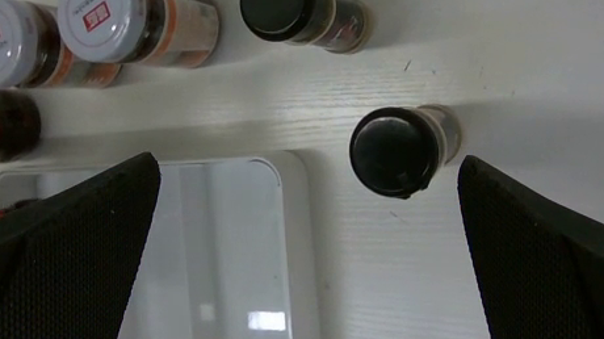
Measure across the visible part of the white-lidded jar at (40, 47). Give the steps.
Real size ≈ 5.6 cm
Endpoints: (40, 5), (40, 87)
Size in the image = 87 - 5 = 82 px
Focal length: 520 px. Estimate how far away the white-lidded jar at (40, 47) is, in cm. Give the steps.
Depth = focal length * real size / size in the image = 520 * 5.6 / 82 = 35.5 cm
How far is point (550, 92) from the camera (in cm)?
30.0
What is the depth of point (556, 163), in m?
0.300
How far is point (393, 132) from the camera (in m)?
0.229
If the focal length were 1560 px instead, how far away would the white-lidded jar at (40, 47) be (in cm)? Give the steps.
Depth = focal length * real size / size in the image = 1560 * 5.6 / 82 = 106.5 cm
